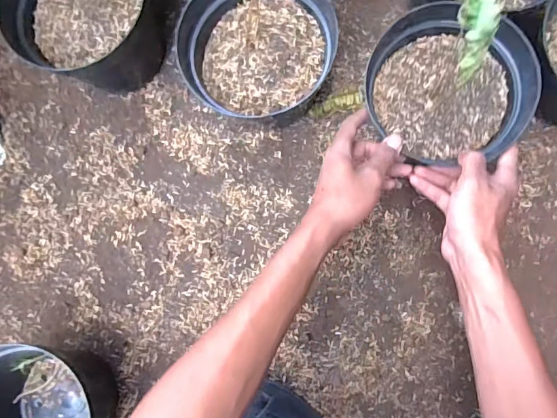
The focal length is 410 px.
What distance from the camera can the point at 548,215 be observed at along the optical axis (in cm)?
52.5

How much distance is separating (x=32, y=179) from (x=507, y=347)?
23.76 inches

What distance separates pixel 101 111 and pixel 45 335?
0.311m

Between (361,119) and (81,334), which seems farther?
(81,334)

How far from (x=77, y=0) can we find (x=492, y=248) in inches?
20.77

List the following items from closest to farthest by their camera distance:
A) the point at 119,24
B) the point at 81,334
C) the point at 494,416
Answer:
1. the point at 494,416
2. the point at 119,24
3. the point at 81,334

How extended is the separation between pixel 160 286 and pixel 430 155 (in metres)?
0.376

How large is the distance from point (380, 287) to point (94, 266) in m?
0.381

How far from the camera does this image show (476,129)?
1.461 feet

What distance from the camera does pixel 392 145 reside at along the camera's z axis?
1.374ft

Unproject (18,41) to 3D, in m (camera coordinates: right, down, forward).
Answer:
(-0.305, -0.196, 0.493)

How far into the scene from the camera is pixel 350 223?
1.245 ft

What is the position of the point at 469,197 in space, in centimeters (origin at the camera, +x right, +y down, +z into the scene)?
(17.9, -1.1, 38.4)

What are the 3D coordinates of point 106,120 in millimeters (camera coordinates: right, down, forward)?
(-239, -123, 580)

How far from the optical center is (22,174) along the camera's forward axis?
57.8cm

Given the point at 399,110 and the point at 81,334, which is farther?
the point at 81,334

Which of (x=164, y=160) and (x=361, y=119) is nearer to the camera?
(x=361, y=119)

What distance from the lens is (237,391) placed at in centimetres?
29.7

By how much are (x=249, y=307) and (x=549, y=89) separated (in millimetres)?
385

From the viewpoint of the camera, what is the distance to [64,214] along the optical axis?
56.8cm

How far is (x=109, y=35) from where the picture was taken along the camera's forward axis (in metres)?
0.487

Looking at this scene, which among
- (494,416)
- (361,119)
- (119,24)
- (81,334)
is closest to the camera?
(494,416)

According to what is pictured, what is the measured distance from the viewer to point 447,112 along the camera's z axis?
1.452 feet
